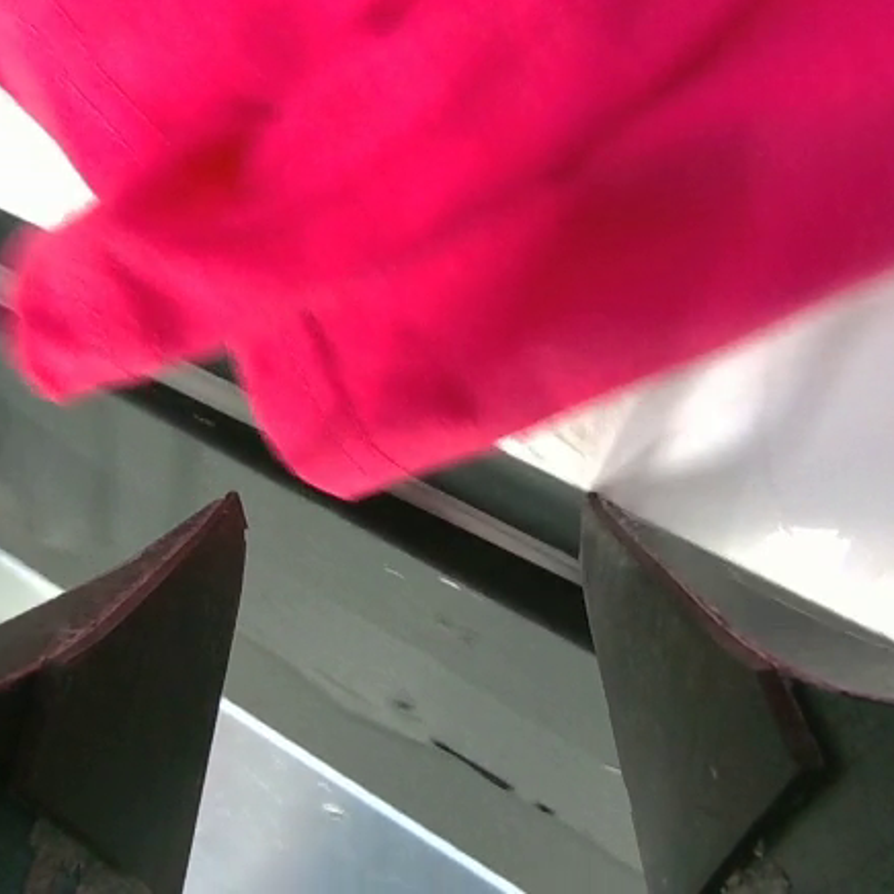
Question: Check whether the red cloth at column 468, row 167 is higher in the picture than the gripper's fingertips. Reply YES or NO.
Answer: YES.

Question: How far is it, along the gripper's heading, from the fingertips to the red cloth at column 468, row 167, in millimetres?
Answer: Around 7 millimetres forward.

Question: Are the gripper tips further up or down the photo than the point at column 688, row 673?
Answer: The gripper tips are further up in the photo.

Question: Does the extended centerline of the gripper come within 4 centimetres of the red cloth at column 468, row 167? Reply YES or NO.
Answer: NO

